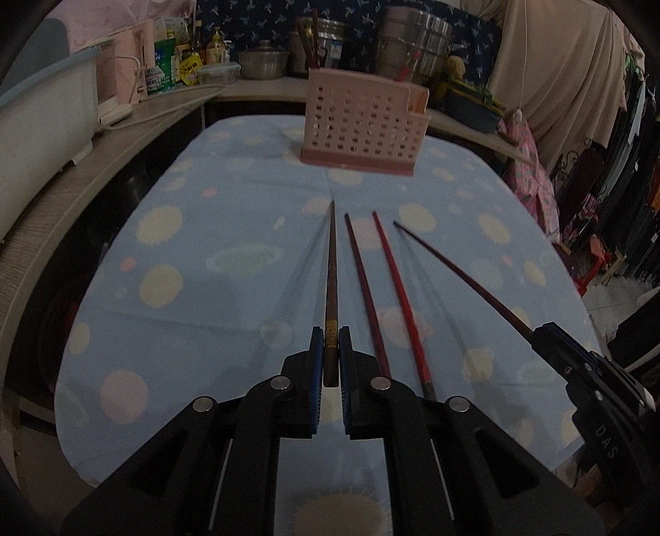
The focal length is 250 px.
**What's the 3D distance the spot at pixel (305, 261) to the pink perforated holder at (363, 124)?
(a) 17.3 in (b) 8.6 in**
b

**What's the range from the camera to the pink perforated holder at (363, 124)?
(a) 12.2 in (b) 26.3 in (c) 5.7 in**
a

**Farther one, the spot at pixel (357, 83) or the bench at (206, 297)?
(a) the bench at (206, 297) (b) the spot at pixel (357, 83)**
b

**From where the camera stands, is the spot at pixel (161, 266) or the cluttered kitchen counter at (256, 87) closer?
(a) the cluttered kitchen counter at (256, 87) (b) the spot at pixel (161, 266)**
b

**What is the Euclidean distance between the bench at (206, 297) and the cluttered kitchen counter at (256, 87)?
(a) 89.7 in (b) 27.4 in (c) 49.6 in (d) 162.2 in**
b

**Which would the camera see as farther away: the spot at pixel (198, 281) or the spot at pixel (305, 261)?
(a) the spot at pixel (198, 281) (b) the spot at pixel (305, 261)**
b

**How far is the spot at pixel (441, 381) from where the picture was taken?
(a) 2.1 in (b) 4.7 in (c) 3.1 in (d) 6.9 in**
d

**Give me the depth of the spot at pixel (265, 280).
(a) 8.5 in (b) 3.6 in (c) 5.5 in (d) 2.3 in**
a

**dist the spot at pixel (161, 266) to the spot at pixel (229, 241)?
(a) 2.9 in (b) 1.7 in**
a

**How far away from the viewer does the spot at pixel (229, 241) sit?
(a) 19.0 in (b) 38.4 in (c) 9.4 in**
c

